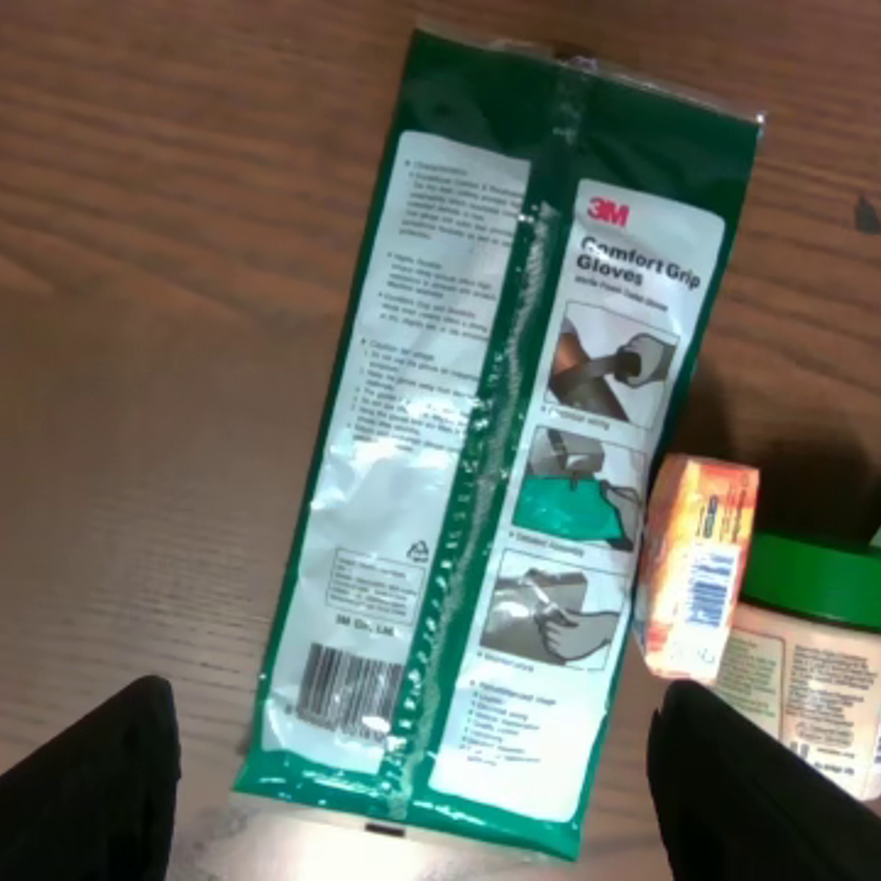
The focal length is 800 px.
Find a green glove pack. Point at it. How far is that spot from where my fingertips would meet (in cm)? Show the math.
Where the fingertips would meet: pixel (401, 723), depth ≈ 9.5 cm
Green glove pack: pixel (564, 174), depth ≈ 29.7 cm
Forward = object depth − fingertip depth = 29.7 − 9.5 = 20.2 cm
Right of the fingertips ≈ 5.9 cm
Down from the fingertips ≈ -13.4 cm
Straight-line distance = √(forward² + right² + down²) = √(20.2² + 5.9² + (-13.4)²) = 24.9 cm
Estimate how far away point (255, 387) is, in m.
0.306
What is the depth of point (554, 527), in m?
0.297
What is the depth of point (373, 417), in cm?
30.0
